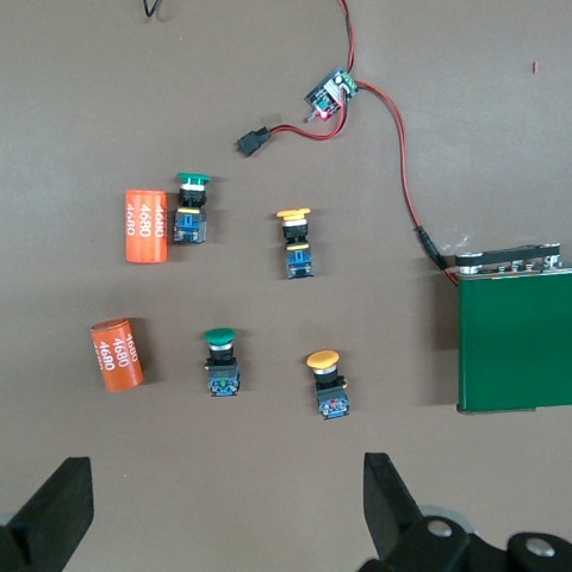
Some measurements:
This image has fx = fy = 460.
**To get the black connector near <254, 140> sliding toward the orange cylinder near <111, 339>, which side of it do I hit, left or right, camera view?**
Right.

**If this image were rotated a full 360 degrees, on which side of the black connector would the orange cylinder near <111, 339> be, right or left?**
Left.

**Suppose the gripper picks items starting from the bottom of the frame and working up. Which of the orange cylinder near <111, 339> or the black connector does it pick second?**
The black connector.

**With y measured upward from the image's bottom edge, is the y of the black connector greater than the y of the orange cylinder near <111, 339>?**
Yes.

